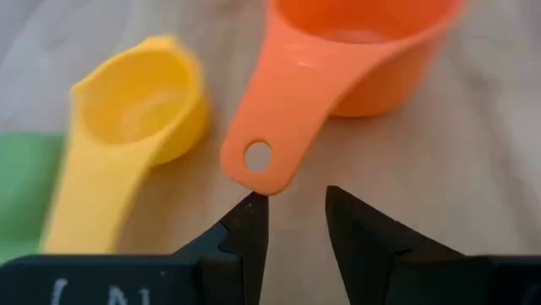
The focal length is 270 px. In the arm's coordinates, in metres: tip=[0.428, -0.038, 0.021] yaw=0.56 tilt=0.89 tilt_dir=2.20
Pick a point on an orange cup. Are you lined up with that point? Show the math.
Orange cup: at (348, 51)
Going straight down, the gripper lands at: (297, 202)
Offset right in the image ~ 0.021 m
Offset up in the image ~ 0.043 m
Image right, in the arm's axes = (cos(yaw), sin(yaw)) = (cos(0.56), sin(0.56)) = (0.847, 0.531)
Image up, in the arm's axes = (-sin(yaw), cos(yaw)) = (-0.531, 0.847)
Move = offset right * image right + offset up * image up = 0.021 * (0.847, 0.531) + 0.043 * (-0.531, 0.847) = (-0.005, 0.048) m
New position = tip + move = (0.428, -0.038) + (-0.005, 0.048) = (0.423, 0.010) m
Length of the move = sqrt((-0.005)**2 + 0.048**2) = 0.048 m
Lined up (within 0.02 m)? 0.048 >= 0.02, so no
